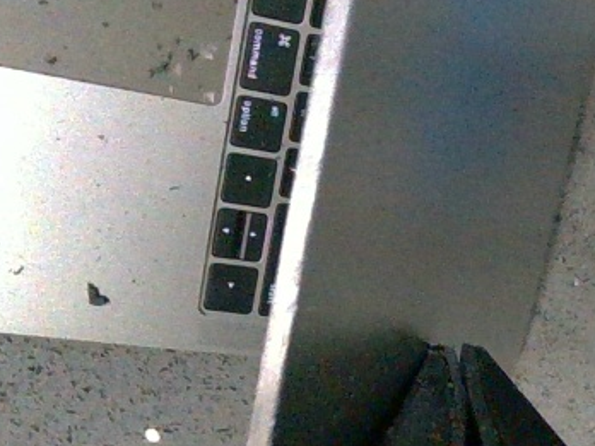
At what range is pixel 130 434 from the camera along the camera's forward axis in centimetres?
25.2

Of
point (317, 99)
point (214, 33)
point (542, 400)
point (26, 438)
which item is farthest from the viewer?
point (542, 400)

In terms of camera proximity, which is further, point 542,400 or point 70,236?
point 542,400

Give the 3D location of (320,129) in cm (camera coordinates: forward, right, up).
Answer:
(6.7, 0.2, 0.9)

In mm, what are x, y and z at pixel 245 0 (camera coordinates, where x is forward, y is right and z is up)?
(219, -16, 71)

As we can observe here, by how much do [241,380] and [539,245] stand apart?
0.398 ft

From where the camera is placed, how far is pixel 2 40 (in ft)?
0.706

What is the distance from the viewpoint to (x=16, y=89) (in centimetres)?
21.8

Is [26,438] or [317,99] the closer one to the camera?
[317,99]

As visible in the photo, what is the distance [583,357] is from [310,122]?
245mm

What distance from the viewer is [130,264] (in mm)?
233

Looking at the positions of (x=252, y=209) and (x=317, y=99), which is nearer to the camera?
(x=317, y=99)

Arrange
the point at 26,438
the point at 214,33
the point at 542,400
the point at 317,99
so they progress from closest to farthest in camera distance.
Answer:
the point at 317,99 < the point at 214,33 < the point at 26,438 < the point at 542,400

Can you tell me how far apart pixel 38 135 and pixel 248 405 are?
11.8 cm

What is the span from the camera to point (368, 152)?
7.6cm

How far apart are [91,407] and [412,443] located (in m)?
0.196

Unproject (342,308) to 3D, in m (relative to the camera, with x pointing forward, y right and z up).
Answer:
(0.079, 0.005, -0.010)

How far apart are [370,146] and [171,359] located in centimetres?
18.9

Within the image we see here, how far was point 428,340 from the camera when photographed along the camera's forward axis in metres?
0.104

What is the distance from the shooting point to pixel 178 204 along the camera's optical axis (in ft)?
0.756

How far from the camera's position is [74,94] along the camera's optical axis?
0.220 meters

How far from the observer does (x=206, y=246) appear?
0.768 ft

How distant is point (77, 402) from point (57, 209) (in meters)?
0.069
